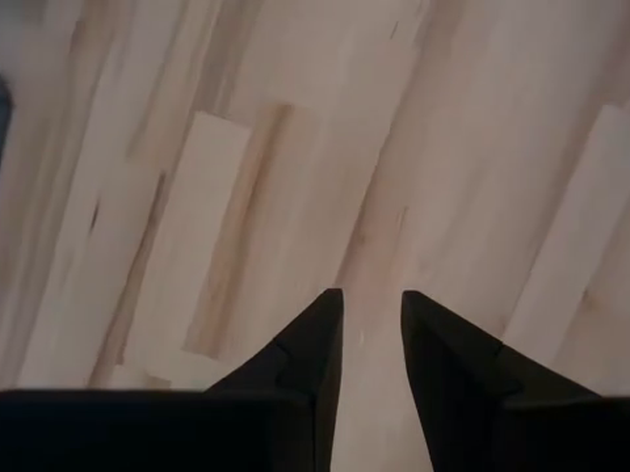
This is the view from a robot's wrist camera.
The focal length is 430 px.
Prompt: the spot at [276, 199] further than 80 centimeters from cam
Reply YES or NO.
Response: NO

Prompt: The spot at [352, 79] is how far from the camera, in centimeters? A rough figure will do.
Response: Around 30 centimeters.

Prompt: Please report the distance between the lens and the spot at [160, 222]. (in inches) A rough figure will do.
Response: 13 inches from the camera.

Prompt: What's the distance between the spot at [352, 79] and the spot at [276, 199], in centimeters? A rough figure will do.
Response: It's about 10 centimeters.

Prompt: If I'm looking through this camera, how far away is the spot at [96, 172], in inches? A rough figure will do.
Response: 13 inches from the camera.

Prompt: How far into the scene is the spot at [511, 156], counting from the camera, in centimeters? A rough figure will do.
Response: It's about 30 centimeters away.

